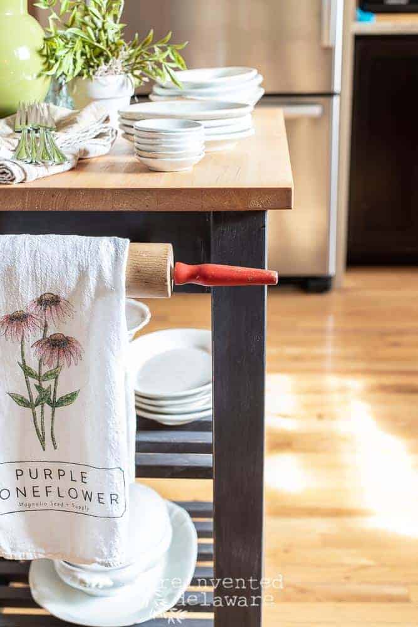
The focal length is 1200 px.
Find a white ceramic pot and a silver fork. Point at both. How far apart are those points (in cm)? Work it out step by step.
White ceramic pot: at (103, 93), depth ≈ 195.7 cm
Silver fork: at (50, 136), depth ≈ 167.1 cm
Difference in the image plane ≈ 12.3 cm
Depth difference = 195.7 − 167.1 = 28.6 cm
Total distance = √(difference in the image plane² + depth difference²) = √(12.3² + 28.6²) = 31.1 cm
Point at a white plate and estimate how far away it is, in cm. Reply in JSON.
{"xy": [186, 110], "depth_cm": 185.8}
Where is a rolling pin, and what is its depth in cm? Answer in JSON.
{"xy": [167, 273], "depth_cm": 152.5}
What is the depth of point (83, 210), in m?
1.642
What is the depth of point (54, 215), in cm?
165.9
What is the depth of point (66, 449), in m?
1.618
